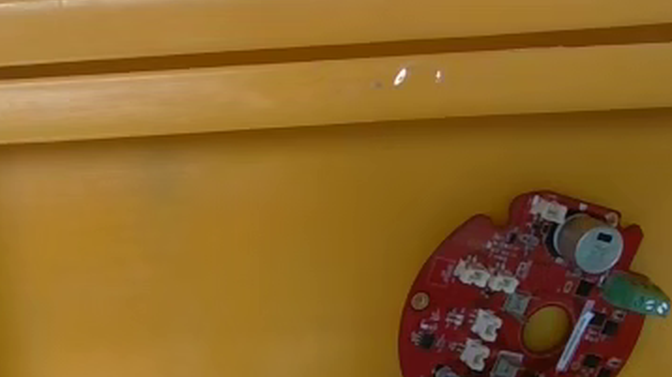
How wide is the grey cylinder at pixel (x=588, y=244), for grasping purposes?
20 mm

